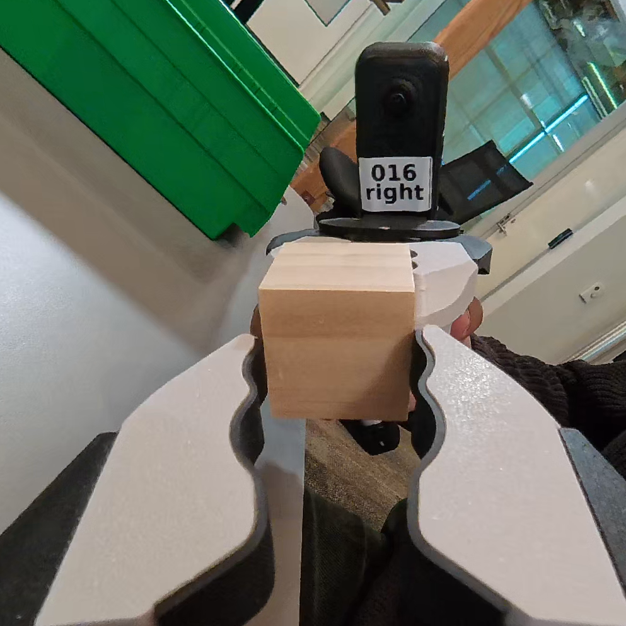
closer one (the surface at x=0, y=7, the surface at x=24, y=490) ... The surface at x=24, y=490
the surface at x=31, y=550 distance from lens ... 2.8in
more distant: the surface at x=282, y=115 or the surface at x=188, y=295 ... The surface at x=282, y=115
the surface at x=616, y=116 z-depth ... 143.2in
